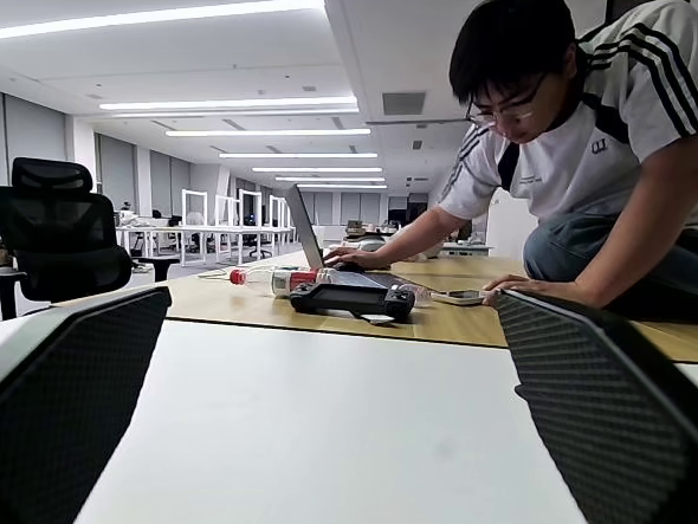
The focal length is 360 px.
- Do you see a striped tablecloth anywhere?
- no
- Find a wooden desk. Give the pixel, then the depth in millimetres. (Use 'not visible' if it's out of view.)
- (434, 314), 543 millimetres
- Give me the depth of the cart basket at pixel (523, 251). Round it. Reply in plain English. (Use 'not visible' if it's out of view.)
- not visible
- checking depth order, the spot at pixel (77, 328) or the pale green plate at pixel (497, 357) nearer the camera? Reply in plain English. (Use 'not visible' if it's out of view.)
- not visible
